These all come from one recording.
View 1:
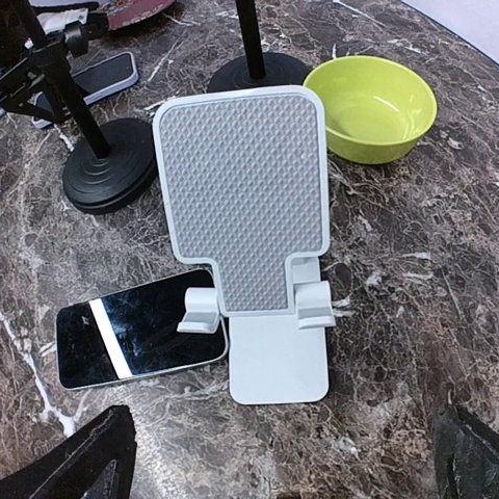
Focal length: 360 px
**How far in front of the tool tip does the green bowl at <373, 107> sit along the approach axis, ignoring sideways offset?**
27.6cm

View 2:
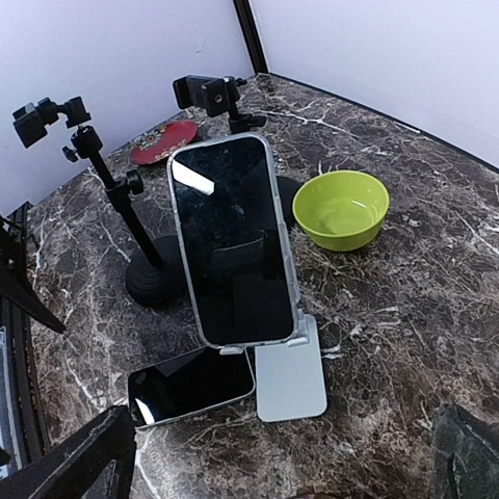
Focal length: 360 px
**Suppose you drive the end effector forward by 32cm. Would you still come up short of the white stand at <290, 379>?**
no

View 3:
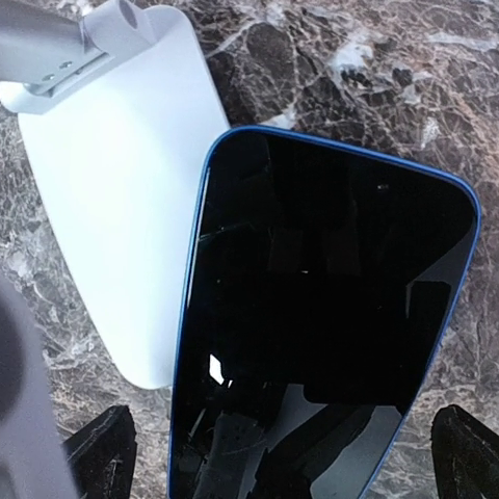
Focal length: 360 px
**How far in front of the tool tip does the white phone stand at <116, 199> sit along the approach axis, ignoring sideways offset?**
3.0cm

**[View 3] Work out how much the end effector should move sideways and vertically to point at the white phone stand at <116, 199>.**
left 4.8cm, then up 6.0cm

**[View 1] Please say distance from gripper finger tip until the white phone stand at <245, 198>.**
8.5cm

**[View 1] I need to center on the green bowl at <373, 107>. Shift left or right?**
right

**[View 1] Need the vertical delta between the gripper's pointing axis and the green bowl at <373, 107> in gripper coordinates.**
up 7.5cm

